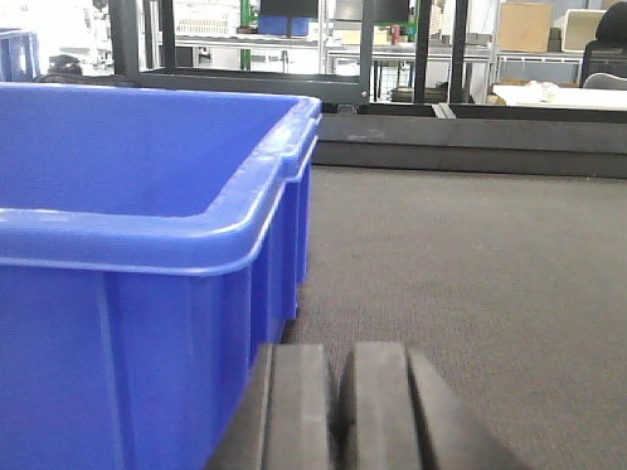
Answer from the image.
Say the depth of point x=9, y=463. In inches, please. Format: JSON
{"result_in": 9.7}
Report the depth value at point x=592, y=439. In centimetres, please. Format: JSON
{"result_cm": 37.3}
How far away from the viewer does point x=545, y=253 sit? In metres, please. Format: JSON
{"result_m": 0.660}
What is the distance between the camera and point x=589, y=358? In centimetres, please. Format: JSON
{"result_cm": 45.8}
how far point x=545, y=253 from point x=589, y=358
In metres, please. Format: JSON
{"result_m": 0.218}
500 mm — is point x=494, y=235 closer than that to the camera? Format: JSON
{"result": false}
